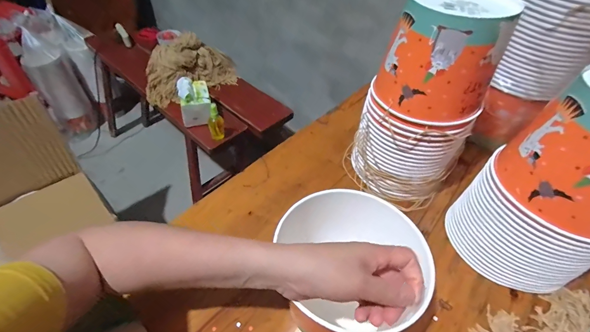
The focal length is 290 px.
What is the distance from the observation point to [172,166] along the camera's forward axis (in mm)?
1830

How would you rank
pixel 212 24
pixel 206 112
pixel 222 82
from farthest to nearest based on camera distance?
pixel 212 24
pixel 222 82
pixel 206 112

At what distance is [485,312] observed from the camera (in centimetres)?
41.3

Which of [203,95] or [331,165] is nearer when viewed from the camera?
[331,165]

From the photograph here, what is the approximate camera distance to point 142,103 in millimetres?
1732

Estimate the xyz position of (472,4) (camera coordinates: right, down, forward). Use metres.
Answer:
(0.224, -0.204, 0.389)

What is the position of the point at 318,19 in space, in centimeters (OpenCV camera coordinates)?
(8.7, -55.5, 112.9)

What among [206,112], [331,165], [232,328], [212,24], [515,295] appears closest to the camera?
[232,328]

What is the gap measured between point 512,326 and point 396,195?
0.769 ft

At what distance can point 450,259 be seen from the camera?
471mm

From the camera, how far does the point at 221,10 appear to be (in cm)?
143.0

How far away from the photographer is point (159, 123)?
5.512 feet

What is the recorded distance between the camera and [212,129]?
900 millimetres

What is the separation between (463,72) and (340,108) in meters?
0.388

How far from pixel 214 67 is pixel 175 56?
0.146 metres

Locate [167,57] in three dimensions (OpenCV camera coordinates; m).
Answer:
(-0.458, -0.389, 1.032)

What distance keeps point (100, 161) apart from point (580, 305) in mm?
1846

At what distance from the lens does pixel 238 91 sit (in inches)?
47.96

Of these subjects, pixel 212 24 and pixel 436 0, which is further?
pixel 212 24

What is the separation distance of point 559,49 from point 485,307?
16.05 inches

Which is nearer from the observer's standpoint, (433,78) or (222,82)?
(433,78)

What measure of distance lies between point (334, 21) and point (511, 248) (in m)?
0.954

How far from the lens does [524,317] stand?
0.411 m
